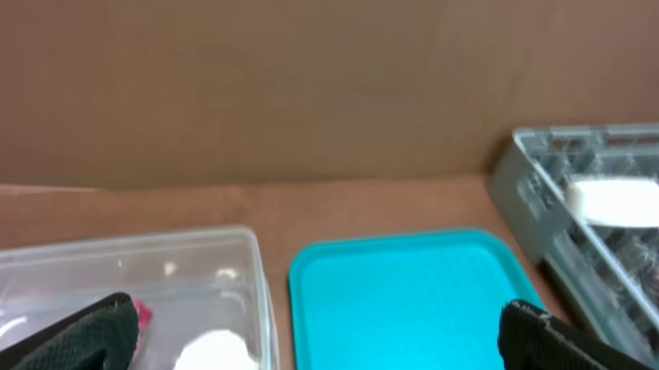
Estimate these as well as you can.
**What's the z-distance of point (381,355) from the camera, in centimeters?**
43.0cm

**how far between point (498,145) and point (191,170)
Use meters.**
0.490m

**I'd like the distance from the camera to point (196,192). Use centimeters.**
58.2cm

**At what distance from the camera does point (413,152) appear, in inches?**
24.0in

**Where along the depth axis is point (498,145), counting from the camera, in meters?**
0.623m

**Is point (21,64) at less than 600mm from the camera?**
Yes

